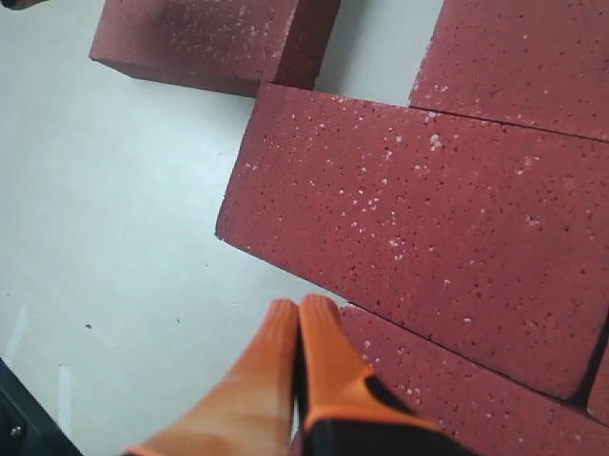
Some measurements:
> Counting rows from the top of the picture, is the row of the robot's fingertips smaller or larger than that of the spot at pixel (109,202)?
Larger
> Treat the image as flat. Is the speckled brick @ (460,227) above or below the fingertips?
Above
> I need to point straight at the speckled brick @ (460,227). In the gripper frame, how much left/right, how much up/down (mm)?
Right by 84 mm; down by 23 mm
